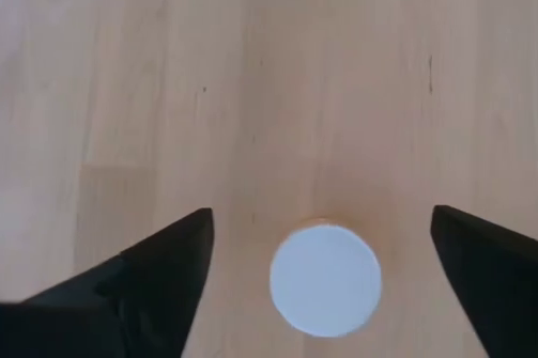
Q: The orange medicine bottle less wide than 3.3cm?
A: No.
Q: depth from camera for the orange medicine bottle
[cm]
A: 13.9cm.
